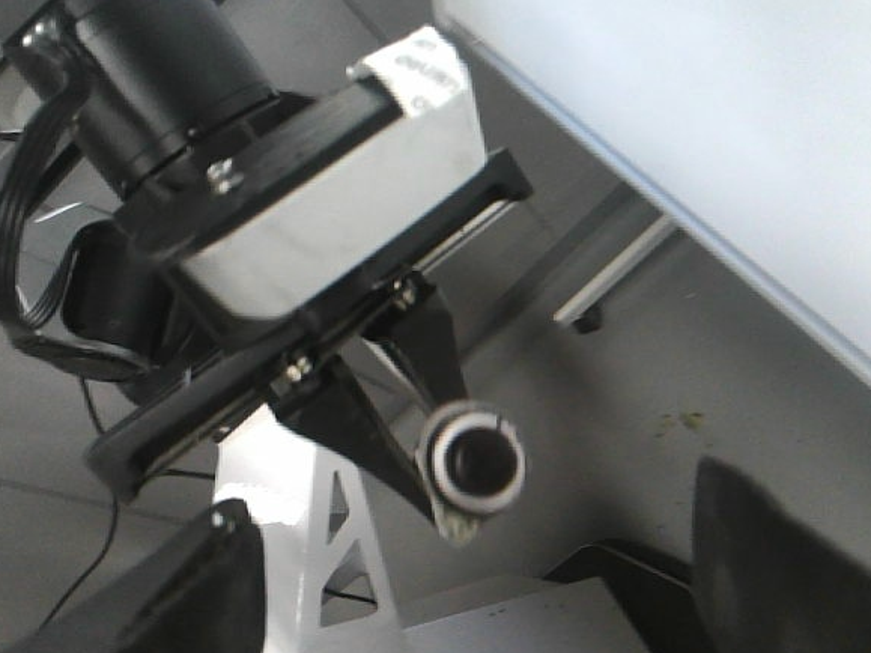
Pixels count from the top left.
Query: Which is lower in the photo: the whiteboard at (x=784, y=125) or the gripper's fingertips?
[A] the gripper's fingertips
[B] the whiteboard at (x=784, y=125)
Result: A
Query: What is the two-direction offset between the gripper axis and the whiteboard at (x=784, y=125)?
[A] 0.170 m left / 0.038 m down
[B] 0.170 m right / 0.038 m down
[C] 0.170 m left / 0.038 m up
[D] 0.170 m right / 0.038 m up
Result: D
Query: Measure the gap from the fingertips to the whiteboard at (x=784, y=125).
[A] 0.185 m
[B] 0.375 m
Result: B
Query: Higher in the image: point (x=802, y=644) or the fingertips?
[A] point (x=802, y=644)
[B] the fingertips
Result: B
